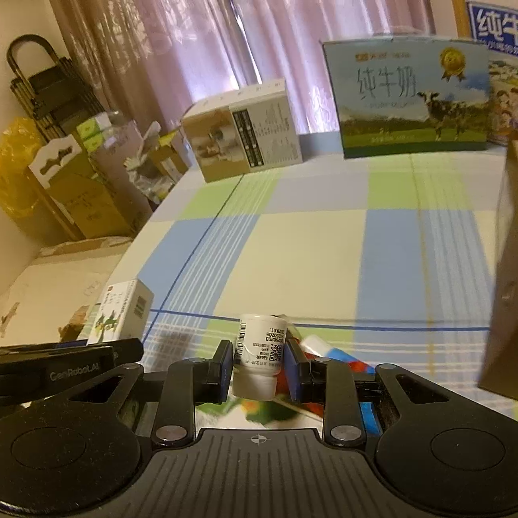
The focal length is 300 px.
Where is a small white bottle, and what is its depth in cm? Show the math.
Position in the image: (262, 333)
Opposite edges: (252, 399), (264, 315)
Apparent span = sqrt((264 - 252)**2 + (399 - 315)**2) = 85 px
Actual span ~ 4.2 cm
Depth = focal length * actual span / apparent span = 300 * 4.2 / 85 = 14.8 cm
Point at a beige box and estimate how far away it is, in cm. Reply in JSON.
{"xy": [238, 132], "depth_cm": 45.0}
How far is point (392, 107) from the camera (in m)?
0.38
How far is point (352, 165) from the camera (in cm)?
44.3
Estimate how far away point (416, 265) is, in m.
0.28
